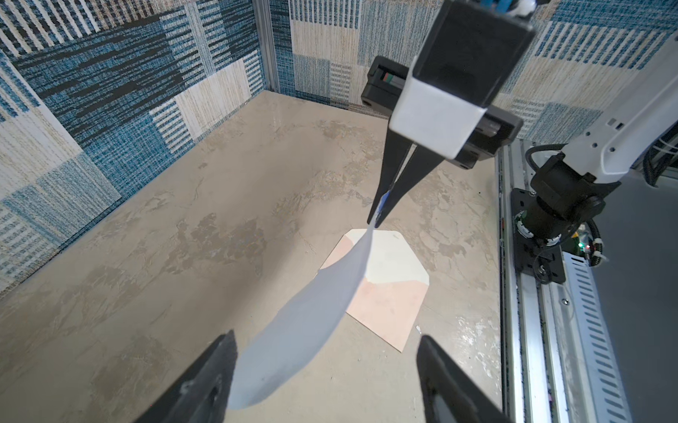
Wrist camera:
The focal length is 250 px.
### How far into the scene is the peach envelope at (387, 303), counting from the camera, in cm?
The camera is 39.3 centimetres from the peach envelope at (387, 303).

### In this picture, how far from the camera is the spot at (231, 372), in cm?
Roughly 7.9 centimetres.

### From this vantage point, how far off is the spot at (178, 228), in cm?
Depth: 45.5 centimetres.

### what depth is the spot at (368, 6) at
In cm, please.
Somewhere near 61.5 centimetres.

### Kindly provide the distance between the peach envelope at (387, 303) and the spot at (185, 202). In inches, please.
~16.9 inches

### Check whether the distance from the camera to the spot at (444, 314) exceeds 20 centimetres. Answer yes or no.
Yes.

